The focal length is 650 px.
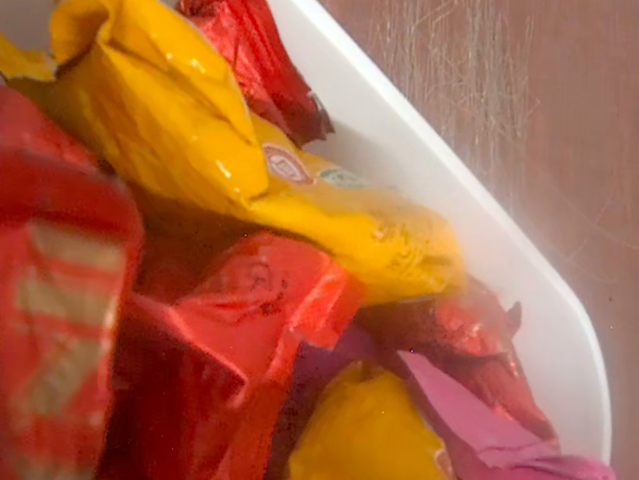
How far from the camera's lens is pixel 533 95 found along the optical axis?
1.230ft

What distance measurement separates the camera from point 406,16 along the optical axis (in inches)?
12.18

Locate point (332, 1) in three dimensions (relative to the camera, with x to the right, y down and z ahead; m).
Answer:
(0.007, -0.088, 0.278)

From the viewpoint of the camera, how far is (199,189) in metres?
0.12

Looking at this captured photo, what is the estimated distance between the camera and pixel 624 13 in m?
0.47

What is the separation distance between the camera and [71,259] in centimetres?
8.7

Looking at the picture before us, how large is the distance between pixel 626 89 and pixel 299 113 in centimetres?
36.4

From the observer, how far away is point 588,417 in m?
0.24

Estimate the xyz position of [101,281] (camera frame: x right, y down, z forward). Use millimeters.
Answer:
(-29, 6, 89)

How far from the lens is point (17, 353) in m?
0.09

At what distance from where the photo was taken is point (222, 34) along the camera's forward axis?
0.16 meters

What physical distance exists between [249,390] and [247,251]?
25 mm

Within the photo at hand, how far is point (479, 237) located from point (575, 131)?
0.721 feet

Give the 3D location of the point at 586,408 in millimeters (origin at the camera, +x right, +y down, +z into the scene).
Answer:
(104, 62, 238)

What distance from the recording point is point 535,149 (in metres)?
0.37

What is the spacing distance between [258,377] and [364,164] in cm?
9.8

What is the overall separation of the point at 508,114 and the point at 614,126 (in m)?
0.13
